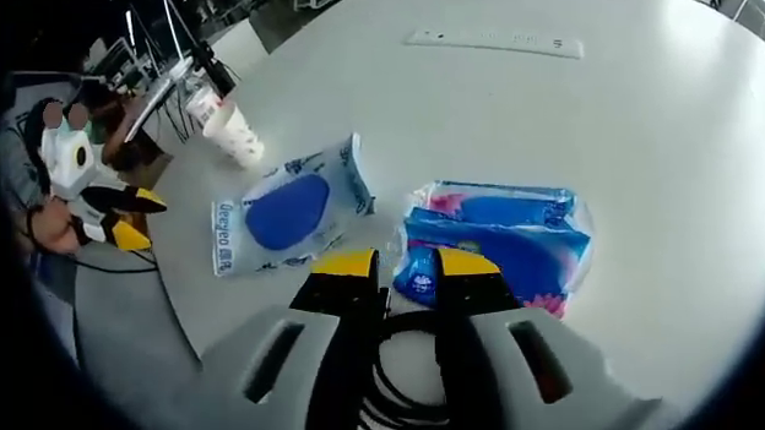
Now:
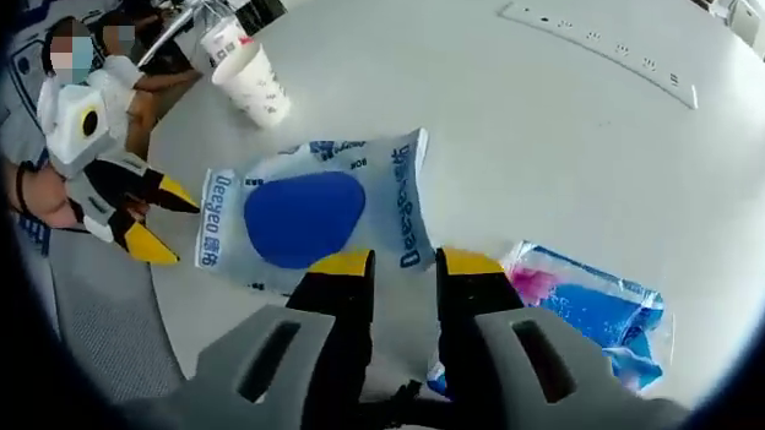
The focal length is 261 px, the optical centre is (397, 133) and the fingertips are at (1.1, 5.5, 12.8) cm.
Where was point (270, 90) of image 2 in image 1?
[248, 135]
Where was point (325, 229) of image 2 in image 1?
[305, 213]
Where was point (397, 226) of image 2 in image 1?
[351, 195]
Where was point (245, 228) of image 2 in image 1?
[250, 234]
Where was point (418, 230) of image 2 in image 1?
[364, 192]
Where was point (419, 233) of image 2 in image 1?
[365, 193]
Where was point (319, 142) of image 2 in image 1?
[290, 162]
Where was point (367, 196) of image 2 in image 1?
[329, 185]
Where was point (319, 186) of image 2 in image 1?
[295, 189]
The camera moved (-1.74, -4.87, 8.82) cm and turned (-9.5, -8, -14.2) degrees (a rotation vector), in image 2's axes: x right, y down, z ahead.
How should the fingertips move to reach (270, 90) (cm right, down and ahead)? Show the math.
In image 1: (248, 135)
Lens distortion: too large to triangulate
Depth by eye ≈ 23.4 cm
Right of the camera ≈ -12.6 cm
Down from the camera ≈ -4.3 cm
Offset = (right, down, depth) − fingertips = (-12.6, -4.3, 23.4) − (1.1, 5.5, 12.8) = (-13.7, -9.8, 10.6) cm
Would the fingertips close on that exact spot? no
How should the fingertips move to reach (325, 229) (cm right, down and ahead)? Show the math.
In image 1: (305, 213)
Lens distortion: small
Corrected for the turn = (305, 213) rotated by (9.5, 8, 14.2) degrees = (336, 147)
Disparity in y = 147 − 229 = -82 px
Pixels from centre = 147 − 133 = 14 px
Depth = (focal length × move down − pixels from centre × move ahead) / disparity = (261 × (-4.87) − 14 × 8.82) / (-82) = (-1271.07 − 123.48) / (-82) = -1394.55 / (-82) = 17.0 cm
Right of the camera ≈ -5.1 cm
Down from the camera ≈ 6.8 cm
Offset = (right, down, depth) − fingertips = (-5.1, 6.8, 17.0) − (1.1, 5.5, 12.8) = (-6.2, 1.3, 4.2) cm
Would the fingertips close on that exact spot? no
